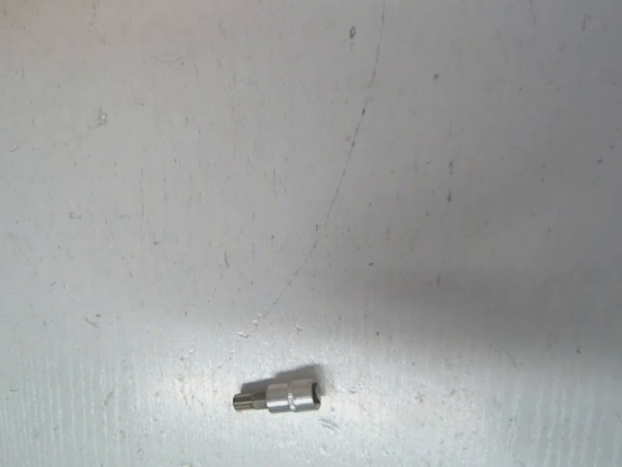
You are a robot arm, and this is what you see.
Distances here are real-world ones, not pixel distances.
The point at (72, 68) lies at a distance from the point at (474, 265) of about 6.1 inches.
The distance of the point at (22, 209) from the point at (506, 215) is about 6.9 inches.
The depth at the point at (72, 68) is 6.4 inches.
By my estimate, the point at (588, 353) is 5.9 inches from the camera.
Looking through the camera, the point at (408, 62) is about 5.9 inches away.
